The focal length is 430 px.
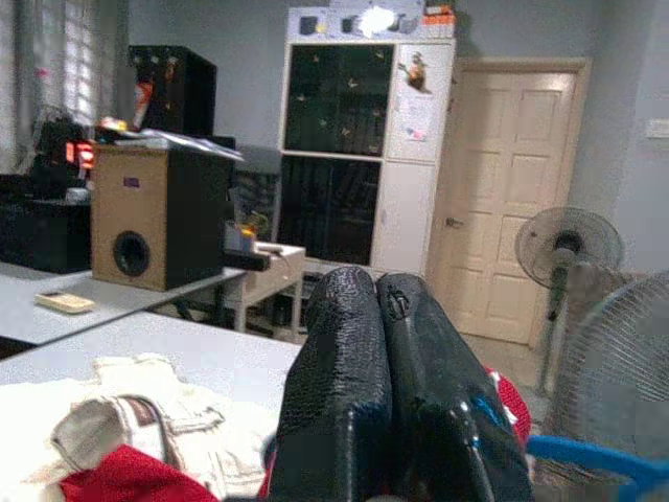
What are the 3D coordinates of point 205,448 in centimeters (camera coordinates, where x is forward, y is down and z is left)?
(35.2, 16.3, 10.7)

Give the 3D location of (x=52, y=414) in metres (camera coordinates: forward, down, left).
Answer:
(0.478, 0.183, 0.316)

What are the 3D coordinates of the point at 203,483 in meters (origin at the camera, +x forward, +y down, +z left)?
(0.331, 0.181, 0.102)

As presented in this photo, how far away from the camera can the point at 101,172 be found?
1033 mm

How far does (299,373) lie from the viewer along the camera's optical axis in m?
0.068

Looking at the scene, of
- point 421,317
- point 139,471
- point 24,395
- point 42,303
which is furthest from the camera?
point 42,303

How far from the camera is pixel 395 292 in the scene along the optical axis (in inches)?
3.16

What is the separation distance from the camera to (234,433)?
375 mm

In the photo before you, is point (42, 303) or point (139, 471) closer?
point (139, 471)

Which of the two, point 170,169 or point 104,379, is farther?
point 170,169

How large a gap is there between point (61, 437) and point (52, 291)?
71.8 centimetres

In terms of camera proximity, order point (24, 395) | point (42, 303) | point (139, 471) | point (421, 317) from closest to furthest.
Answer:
point (421, 317)
point (139, 471)
point (24, 395)
point (42, 303)

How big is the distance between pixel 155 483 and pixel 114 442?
8.3 centimetres

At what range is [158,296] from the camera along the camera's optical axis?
3.265 feet

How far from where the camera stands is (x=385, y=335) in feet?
0.238

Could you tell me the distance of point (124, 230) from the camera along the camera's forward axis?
103.4 cm

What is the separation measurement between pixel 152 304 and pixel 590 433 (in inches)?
34.29

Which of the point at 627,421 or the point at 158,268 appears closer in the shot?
the point at 627,421

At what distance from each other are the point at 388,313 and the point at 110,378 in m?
0.569

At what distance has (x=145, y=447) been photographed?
331mm

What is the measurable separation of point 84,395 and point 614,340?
766 mm

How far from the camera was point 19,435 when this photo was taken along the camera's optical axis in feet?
1.450
